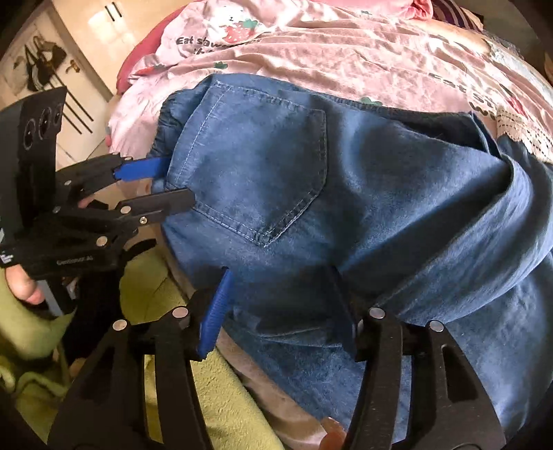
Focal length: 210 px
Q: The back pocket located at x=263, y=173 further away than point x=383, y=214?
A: Yes.
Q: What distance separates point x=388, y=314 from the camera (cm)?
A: 7.2
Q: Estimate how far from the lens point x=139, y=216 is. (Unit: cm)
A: 11.1
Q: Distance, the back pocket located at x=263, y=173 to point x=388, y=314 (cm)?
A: 11.2
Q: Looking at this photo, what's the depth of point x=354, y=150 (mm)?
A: 115
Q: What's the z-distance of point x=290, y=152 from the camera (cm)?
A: 13.8
